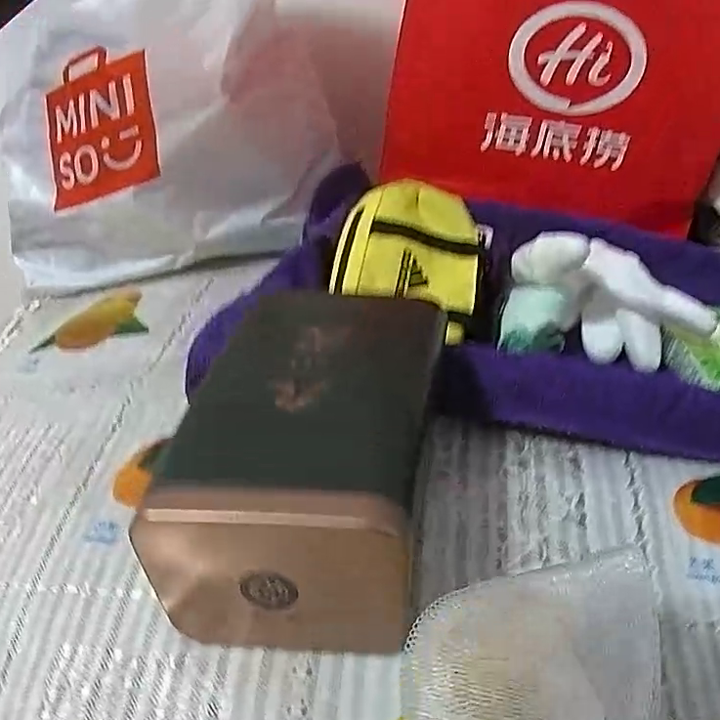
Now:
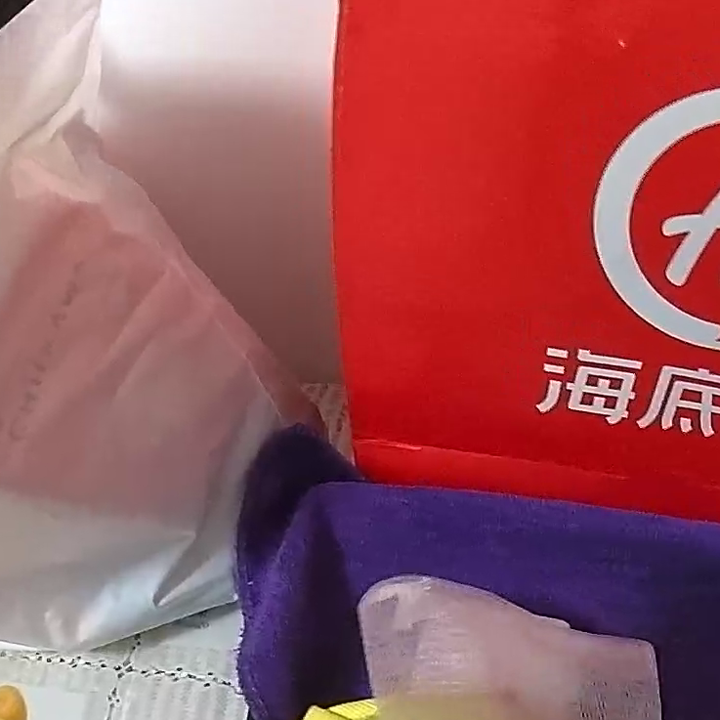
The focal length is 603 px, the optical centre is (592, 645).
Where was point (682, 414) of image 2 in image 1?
[553, 147]
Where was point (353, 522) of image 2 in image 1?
hidden
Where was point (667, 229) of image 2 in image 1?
[540, 59]
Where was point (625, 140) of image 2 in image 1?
[522, 25]
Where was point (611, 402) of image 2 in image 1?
[517, 141]
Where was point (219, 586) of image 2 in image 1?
[295, 229]
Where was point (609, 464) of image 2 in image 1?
[517, 178]
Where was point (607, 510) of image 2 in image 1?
[516, 204]
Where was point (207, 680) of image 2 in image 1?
hidden
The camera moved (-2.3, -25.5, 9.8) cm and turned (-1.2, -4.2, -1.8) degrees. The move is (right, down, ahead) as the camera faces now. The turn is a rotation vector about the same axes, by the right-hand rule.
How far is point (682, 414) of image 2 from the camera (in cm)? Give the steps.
Same point in image 1: (553, 147)
Lens distortion: too large to triangulate
Estimated depth ≈ 18.9 cm
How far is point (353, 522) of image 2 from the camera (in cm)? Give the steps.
Same point in image 1: hidden, so can't triangulate
Estimated depth ≈ 20.4 cm
